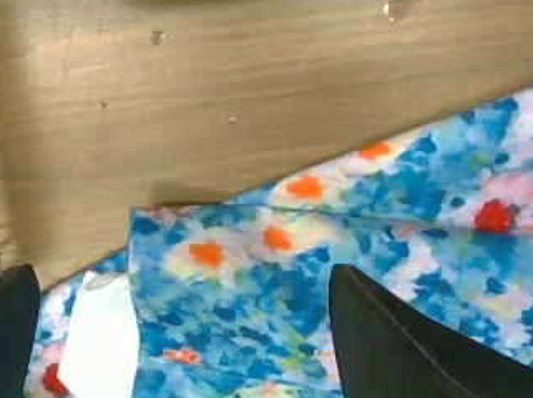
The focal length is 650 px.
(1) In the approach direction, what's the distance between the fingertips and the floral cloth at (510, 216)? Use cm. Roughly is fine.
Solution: 12
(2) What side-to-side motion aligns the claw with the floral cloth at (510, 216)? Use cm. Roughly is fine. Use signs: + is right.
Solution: 16
